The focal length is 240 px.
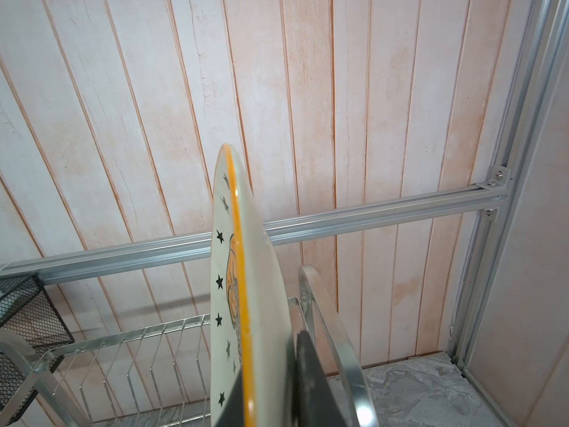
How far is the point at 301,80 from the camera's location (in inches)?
13.48

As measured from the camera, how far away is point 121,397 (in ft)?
1.705

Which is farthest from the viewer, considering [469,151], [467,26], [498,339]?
[498,339]

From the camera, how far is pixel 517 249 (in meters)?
0.437

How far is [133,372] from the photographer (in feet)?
1.640

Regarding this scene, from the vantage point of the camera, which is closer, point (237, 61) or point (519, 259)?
point (237, 61)

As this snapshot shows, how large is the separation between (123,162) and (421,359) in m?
0.720

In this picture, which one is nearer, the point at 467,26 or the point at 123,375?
the point at 467,26

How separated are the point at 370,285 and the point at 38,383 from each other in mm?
514

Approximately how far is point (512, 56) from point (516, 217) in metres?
0.247

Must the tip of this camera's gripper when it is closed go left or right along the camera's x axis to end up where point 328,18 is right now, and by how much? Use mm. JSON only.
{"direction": "right", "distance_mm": 59}

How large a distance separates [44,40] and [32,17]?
2.3 centimetres

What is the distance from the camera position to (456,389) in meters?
0.510

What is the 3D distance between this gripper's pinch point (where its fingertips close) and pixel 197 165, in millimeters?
326

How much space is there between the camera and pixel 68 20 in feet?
0.930

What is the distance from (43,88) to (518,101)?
67.8 cm

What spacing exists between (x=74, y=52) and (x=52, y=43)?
0.024 metres

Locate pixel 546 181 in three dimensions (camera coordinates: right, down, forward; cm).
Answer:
(41.2, -4.8, 38.2)

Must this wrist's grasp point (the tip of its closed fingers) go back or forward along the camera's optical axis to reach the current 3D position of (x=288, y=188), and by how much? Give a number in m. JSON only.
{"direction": "forward", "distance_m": 0.307}

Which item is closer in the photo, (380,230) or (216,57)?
(216,57)

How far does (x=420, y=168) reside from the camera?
420mm

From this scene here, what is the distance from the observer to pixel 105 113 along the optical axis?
1.063 feet

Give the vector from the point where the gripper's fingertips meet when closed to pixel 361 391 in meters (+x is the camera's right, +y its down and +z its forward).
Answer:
(0.048, 0.053, 0.053)

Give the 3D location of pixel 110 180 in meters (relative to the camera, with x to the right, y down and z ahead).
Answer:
(-0.265, -0.047, 0.357)

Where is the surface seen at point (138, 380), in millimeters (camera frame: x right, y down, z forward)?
(-312, 332, 508)

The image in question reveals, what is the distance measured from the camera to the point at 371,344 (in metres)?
0.564

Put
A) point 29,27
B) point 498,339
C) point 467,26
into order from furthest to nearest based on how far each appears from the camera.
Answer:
point 498,339 → point 467,26 → point 29,27
